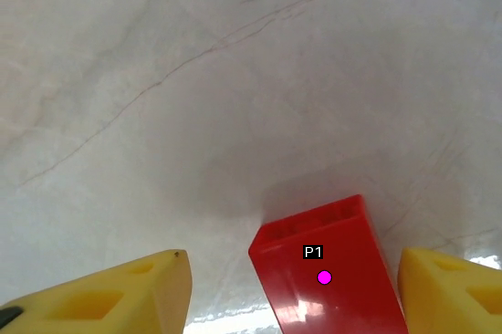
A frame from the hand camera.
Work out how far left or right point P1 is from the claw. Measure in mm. Taken left-right from the claw, point P1 is located 8 mm right.
